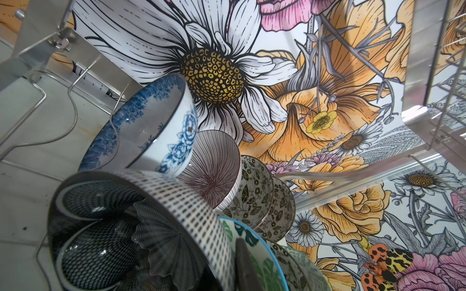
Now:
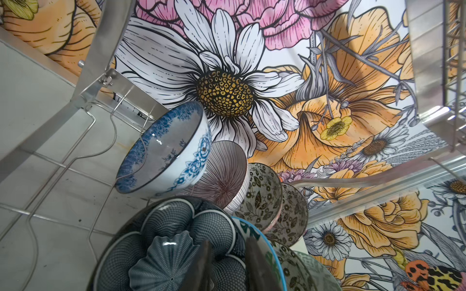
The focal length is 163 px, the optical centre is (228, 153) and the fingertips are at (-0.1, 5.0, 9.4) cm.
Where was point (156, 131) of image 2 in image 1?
[127, 114]
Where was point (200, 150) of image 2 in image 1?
[185, 130]
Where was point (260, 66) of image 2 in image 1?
[253, 48]
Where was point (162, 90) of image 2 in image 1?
[138, 66]
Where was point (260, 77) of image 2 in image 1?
[253, 61]
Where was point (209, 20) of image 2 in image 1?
out of view
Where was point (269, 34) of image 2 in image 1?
[267, 11]
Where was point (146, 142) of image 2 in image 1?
[116, 128]
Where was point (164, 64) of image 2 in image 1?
[141, 33]
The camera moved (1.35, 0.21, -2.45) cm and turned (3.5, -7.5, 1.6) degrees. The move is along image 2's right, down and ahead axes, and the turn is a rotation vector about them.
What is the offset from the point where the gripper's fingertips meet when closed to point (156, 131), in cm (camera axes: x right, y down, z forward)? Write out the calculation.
In image 1: (127, 114)
Lens distortion: small
Corrected for the turn = (127, 114) rotated by (-3.5, 7.5, -1.6) degrees = (155, 129)
Parallax in y = 129 - 131 = -2 px, too small to triangulate
Estimated depth ~ 22.0 cm
Right of the camera = (x - centre x) * depth / focal length = (156 - 228) * 22.0 / 163 = -9.7 cm
Down from the camera = (y - centre y) * depth / focal length = (131 - 153) * 22.0 / 163 = -3.0 cm
Offset = (right, down, depth) - fingertips = (-9.7, -3.0, 22.0) - (-0.1, 5.0, 9.4) = (-9.6, -8.0, 12.6) cm
Between the fingers? no
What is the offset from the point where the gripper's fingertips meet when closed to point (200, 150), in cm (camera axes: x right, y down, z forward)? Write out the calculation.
In image 1: (185, 130)
Lens distortion: small
Corrected for the turn = (185, 130) rotated by (-3.5, 7.5, -1.6) degrees = (207, 141)
Parallax in y = 141 - 150 = -9 px, too small to triangulate
Estimated depth ~ 14.7 cm
Right of the camera = (x - centre x) * depth / focal length = (200 - 228) * 14.7 / 163 = -2.5 cm
Down from the camera = (y - centre y) * depth / focal length = (150 - 153) * 14.7 / 163 = -0.3 cm
Offset = (right, down, depth) - fingertips = (-2.5, -0.3, 14.7) - (-0.1, 5.0, 9.4) = (-2.4, -5.3, 5.3) cm
Between the fingers? no
